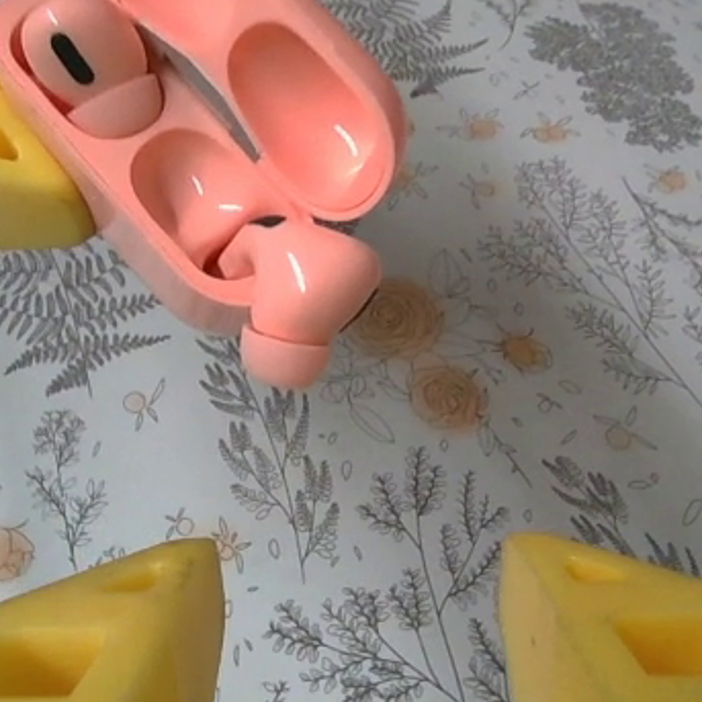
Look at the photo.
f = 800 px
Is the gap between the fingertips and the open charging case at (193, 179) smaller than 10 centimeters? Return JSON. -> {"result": true}
